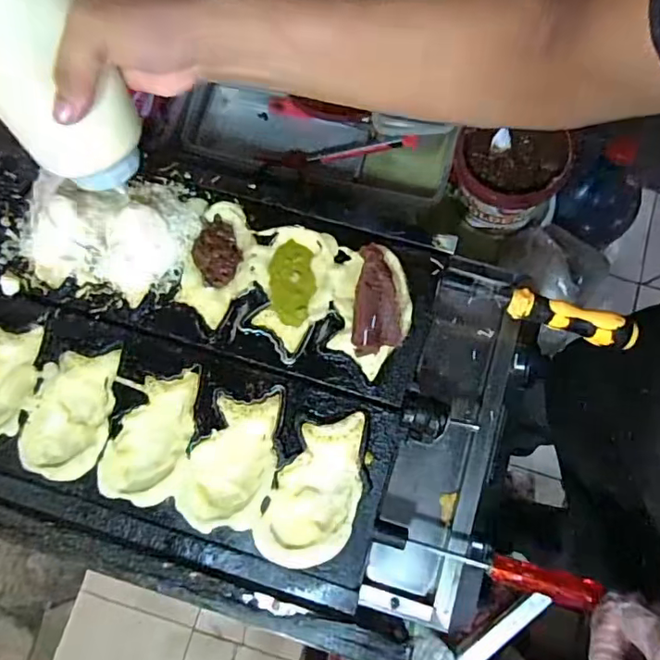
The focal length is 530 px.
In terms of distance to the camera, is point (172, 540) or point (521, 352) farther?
point (521, 352)

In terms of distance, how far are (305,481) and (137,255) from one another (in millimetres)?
256

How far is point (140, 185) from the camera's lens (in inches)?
20.67

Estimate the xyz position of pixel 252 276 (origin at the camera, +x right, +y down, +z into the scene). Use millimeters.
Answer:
(-74, -51, 508)

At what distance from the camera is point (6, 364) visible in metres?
0.495

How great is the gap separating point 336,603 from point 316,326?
0.801ft

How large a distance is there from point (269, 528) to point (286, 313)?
192 mm

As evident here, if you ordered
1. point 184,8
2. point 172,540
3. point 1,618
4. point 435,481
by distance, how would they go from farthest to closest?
point 1,618 → point 435,481 → point 172,540 → point 184,8

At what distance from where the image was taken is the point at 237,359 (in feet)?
1.625

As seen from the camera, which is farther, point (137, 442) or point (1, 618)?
point (1, 618)

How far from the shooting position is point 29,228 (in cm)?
52.2

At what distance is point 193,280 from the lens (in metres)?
0.511

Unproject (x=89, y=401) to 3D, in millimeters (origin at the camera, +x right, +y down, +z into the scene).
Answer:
(-221, 66, 489)

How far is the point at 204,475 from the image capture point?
46.7 centimetres

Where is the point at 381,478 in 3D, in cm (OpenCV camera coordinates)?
(4.6, 13.2, 46.7)

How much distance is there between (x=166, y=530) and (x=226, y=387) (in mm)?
136

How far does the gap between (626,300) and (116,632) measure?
1.544 m

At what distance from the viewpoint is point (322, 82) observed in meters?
0.384

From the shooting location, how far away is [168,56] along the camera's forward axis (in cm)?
35.1

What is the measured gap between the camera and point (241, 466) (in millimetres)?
468

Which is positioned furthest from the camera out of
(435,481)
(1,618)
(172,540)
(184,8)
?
(1,618)

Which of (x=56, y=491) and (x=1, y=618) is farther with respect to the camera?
(x=1, y=618)

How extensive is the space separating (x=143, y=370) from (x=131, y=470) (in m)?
0.090
